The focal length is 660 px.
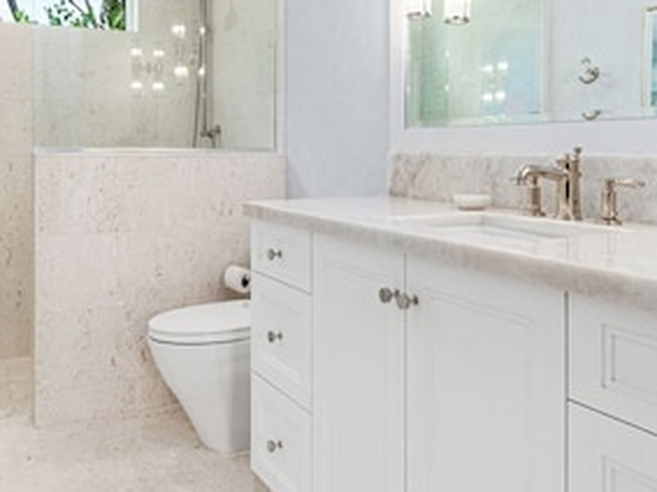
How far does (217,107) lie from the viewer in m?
2.88

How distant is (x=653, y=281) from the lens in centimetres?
80

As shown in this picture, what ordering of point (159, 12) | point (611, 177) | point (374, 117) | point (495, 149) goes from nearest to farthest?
point (611, 177), point (495, 149), point (374, 117), point (159, 12)

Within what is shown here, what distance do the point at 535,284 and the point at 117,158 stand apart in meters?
1.91

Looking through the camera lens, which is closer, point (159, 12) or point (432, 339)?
point (432, 339)

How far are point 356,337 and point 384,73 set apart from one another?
1058mm

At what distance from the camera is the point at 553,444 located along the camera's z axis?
3.23ft

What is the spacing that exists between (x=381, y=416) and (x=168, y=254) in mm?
1478

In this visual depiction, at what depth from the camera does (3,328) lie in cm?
311

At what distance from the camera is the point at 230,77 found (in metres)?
2.90

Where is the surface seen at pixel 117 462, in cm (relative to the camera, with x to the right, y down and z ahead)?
(-69, 69, 222)

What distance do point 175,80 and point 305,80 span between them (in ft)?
2.08

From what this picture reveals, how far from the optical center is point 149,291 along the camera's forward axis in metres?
2.60

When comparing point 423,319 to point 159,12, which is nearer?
point 423,319

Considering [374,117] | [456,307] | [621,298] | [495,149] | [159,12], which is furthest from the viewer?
[159,12]

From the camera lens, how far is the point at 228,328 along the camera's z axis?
7.25 feet

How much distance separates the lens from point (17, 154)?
3034 mm

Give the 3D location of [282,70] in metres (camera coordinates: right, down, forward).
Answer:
(-0.20, -0.76, 2.76)

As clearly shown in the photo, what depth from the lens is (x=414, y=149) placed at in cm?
205

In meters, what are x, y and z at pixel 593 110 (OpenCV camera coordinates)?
(0.60, -0.32, 1.53)

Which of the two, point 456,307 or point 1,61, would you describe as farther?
point 1,61

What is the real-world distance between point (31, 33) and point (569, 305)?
2.86 meters

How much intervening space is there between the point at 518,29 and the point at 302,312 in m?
0.91
